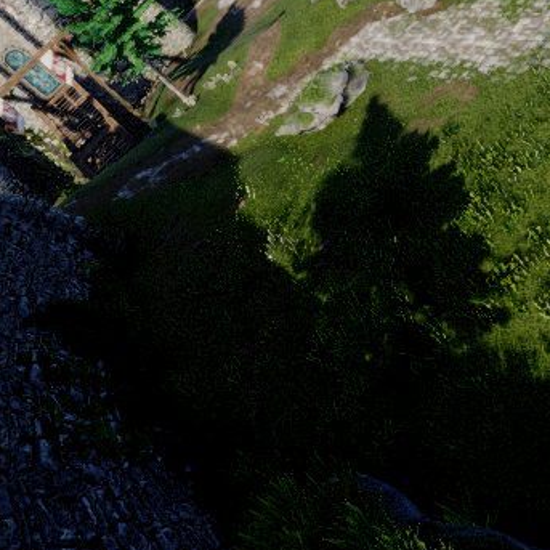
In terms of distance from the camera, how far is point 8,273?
14.0 metres

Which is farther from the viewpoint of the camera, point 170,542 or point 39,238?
point 39,238

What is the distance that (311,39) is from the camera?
24139 mm

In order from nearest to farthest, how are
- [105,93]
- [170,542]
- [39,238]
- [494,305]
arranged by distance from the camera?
[170,542]
[494,305]
[39,238]
[105,93]

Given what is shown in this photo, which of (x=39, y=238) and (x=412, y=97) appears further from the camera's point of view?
(x=39, y=238)

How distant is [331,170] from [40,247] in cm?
904

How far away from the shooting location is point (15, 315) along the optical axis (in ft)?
41.3

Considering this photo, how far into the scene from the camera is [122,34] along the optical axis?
87.7 feet

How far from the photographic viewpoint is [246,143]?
2210cm

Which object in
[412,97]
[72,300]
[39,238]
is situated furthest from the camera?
[39,238]

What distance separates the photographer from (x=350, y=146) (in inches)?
631

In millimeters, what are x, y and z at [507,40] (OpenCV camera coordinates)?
(7023, -7056, 13866)

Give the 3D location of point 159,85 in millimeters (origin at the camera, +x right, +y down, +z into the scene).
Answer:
(-8332, -14015, 36864)

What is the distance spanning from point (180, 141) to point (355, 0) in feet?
36.7

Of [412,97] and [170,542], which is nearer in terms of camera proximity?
[170,542]

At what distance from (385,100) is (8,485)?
14.3 m

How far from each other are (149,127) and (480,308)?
26.2 m

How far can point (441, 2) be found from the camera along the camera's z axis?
17.8 m

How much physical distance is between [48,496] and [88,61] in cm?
3681

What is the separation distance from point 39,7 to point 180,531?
38.3 m

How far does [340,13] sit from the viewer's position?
23.7 meters

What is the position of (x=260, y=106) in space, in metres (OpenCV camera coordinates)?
(-0.63, -8.02, 23.38)

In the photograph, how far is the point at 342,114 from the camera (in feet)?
59.6
